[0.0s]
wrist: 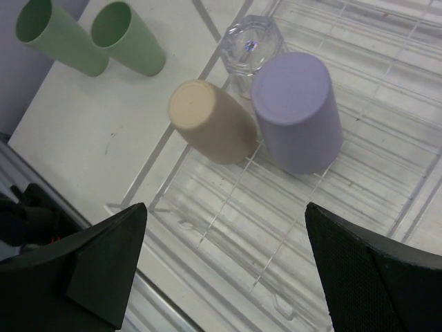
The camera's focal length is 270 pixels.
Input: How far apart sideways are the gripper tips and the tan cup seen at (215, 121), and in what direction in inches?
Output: Left by 0.4 inches.
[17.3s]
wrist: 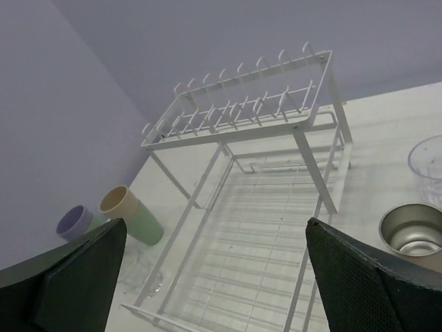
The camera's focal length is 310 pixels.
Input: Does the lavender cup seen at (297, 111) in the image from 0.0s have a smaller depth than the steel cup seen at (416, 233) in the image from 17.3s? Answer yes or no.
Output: Yes.
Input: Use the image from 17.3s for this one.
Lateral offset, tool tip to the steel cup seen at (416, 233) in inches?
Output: Right by 10.9 inches.
